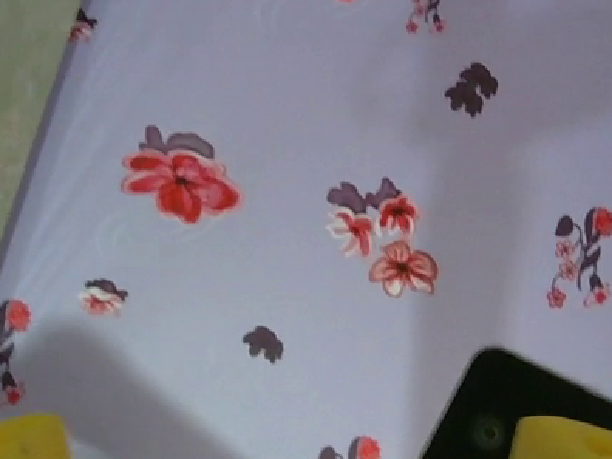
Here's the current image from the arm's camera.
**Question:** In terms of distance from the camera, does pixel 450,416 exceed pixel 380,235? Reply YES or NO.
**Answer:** NO

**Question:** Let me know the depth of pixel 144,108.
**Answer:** 23.6 inches

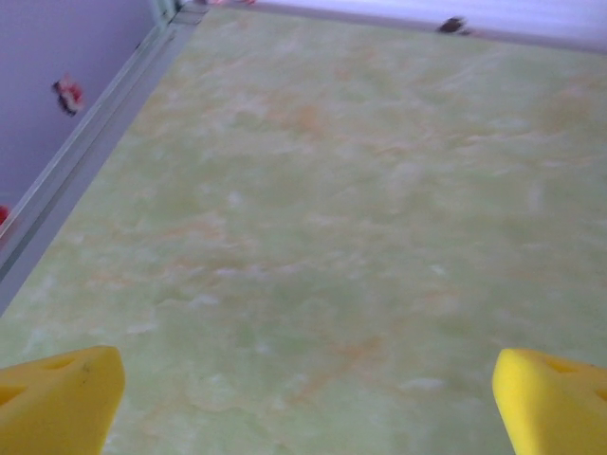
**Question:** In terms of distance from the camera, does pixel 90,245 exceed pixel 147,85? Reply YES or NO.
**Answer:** NO

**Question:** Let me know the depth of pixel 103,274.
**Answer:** 11.1 inches

